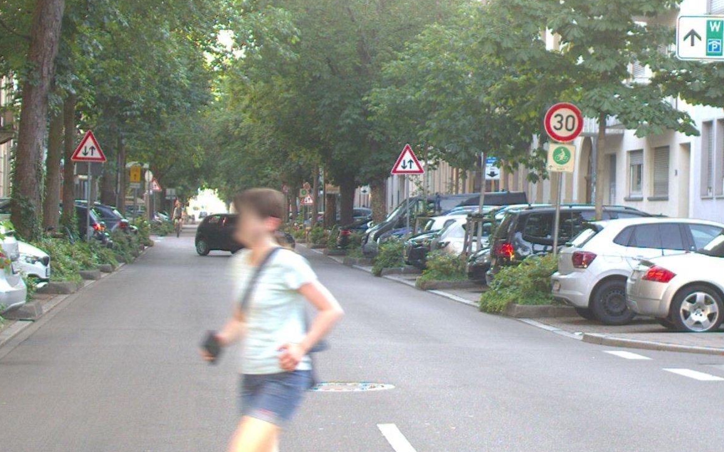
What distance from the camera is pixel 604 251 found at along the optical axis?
28.3 metres

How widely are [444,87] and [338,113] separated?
22.5m

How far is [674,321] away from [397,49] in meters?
37.9

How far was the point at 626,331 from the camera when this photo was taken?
24751mm

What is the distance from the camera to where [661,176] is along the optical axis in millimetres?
55215

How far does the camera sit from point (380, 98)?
64956mm

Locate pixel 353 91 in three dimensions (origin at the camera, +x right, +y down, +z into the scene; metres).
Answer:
(-0.26, -4.04, 65.02)

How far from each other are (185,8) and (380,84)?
2061cm

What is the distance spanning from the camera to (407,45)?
63740 millimetres

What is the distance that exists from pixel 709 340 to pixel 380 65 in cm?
4395

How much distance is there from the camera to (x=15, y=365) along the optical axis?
19.1 metres

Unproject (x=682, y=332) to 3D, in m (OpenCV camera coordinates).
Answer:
(3.71, 1.22, 24.70)

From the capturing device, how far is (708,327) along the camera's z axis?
25677 millimetres

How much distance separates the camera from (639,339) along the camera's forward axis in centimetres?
2390

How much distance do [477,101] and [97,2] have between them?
33.5ft

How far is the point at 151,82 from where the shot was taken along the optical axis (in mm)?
53754

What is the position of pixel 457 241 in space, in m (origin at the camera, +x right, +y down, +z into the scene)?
(2.06, 0.33, 46.40)
